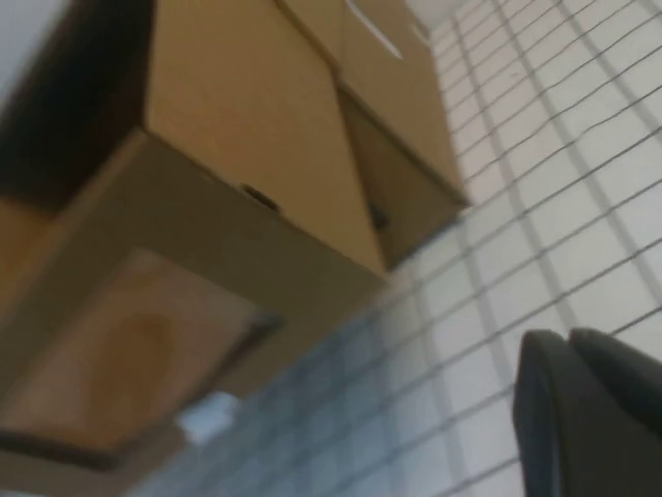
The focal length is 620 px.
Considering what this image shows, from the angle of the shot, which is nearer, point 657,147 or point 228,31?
point 228,31

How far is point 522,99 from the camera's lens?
499 mm

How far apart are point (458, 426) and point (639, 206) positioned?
0.523 feet

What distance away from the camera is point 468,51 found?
625 millimetres

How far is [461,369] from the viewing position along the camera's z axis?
387 millimetres

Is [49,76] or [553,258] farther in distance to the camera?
[49,76]

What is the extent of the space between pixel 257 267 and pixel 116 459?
0.184 meters

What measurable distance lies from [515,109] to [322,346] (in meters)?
0.249

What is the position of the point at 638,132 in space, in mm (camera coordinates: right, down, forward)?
(191, -75, 381)

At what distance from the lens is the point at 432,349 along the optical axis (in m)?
0.417

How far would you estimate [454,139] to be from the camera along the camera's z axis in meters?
0.544

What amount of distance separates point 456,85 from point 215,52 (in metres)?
0.365

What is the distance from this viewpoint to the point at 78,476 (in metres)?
0.383

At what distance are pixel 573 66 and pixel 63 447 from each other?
43.5 cm

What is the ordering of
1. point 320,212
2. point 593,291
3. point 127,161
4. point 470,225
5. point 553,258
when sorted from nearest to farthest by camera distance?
point 127,161 < point 320,212 < point 593,291 < point 553,258 < point 470,225

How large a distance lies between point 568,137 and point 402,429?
0.226 meters

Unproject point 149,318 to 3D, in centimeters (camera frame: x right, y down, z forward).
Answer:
(-7.9, 2.9, 28.8)

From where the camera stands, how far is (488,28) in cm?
62.1

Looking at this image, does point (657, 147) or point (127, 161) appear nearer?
point (127, 161)

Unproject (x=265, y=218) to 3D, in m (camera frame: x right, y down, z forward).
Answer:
(-0.023, -0.015, 0.249)

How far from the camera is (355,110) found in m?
0.420

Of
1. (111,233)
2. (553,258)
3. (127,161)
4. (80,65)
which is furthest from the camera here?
(80,65)

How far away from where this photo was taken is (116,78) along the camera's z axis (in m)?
0.429
